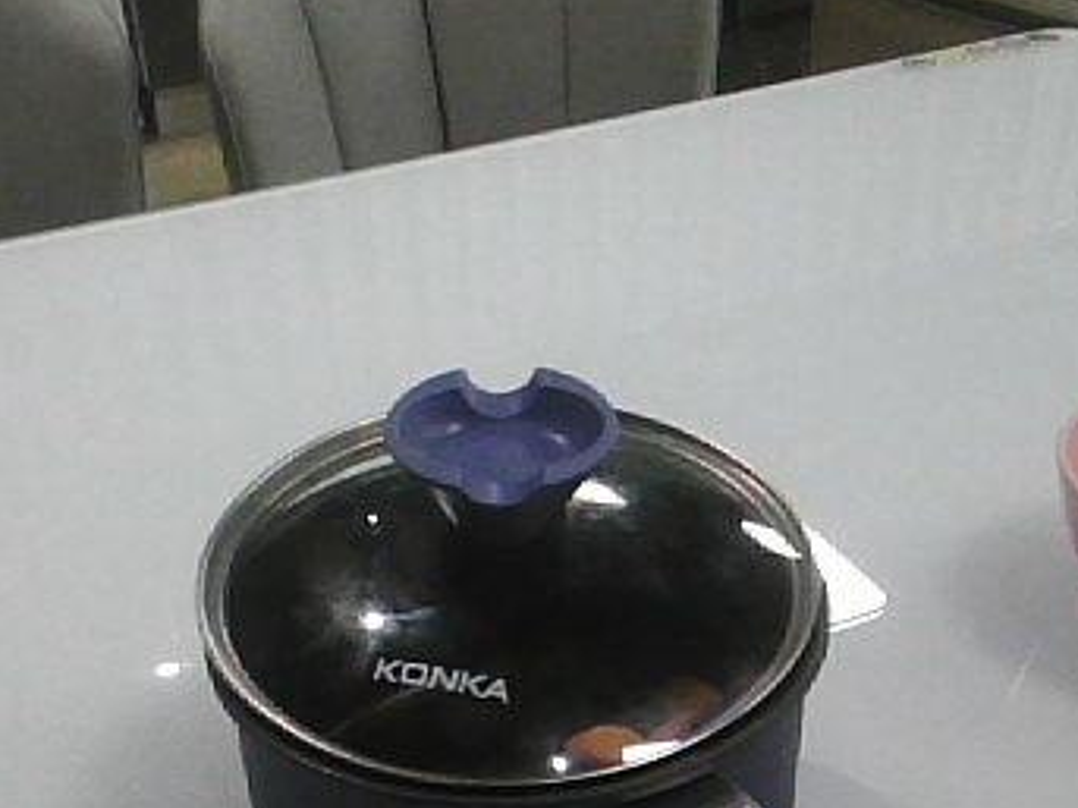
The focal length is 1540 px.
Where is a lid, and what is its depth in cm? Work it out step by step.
Location: (485, 589)
Endpoints: (202, 580), (818, 580)
Apparent span = 818 - 202 = 616 px
Actual span ≈ 16.8 cm
Depth = focal length × actual span / apparent span = 1540 × 16.8 / 616 = 42.0 cm
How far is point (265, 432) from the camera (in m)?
0.696
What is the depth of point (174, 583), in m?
0.595
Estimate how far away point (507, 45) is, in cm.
141.7
